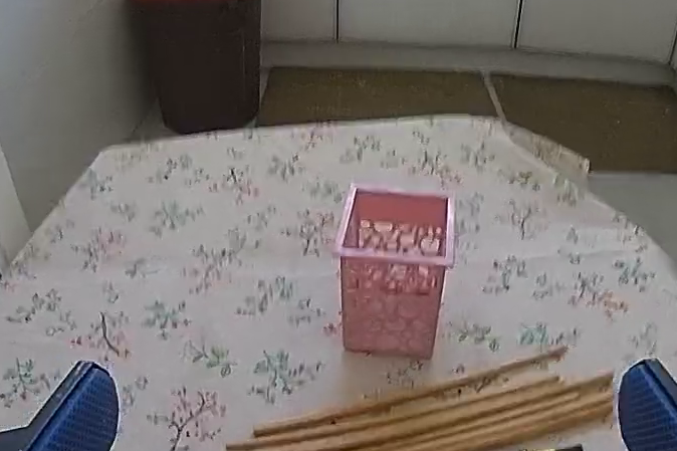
Looking at this picture, how long is the pink plastic basket? (in centimeters) Digits only.
12.2
How wide do my fingers need to spread to hold the pink plastic basket? (in centimeters) Digits only.
6.9
what's the real distance the thin wooden chopsticks at (433, 421) to the pink plastic basket at (395, 282)
(in centimeters) Digits only.
10.0
